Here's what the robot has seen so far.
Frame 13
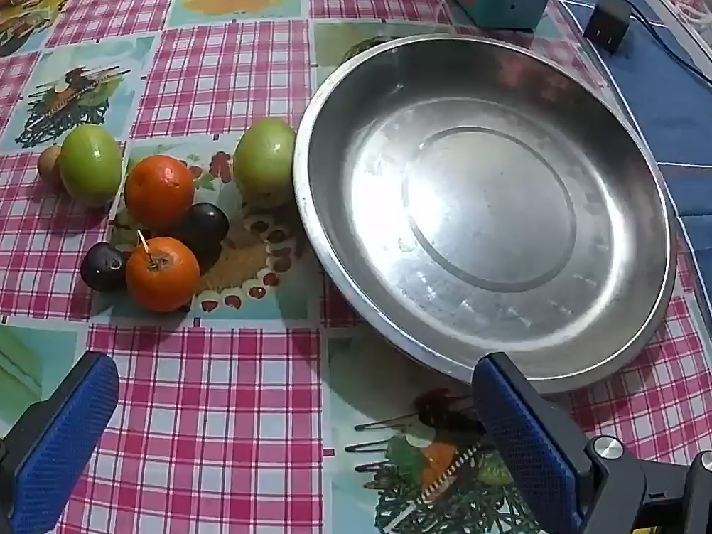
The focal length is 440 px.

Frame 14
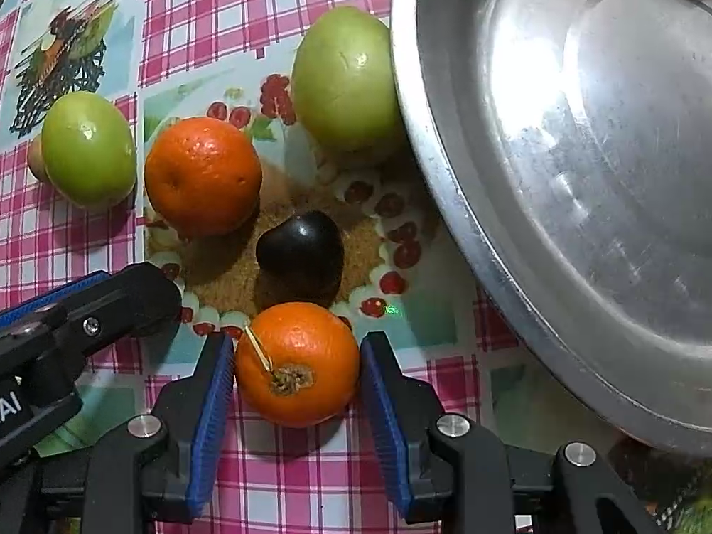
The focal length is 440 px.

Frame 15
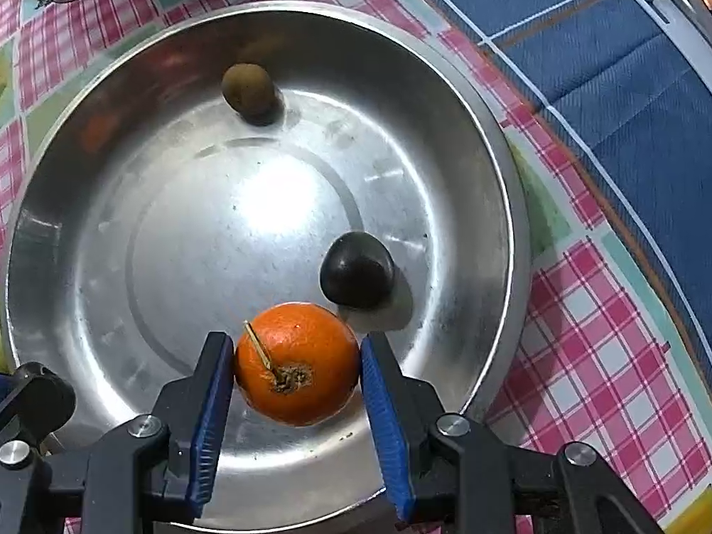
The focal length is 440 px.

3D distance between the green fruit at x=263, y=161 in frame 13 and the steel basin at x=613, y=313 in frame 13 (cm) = 20.9
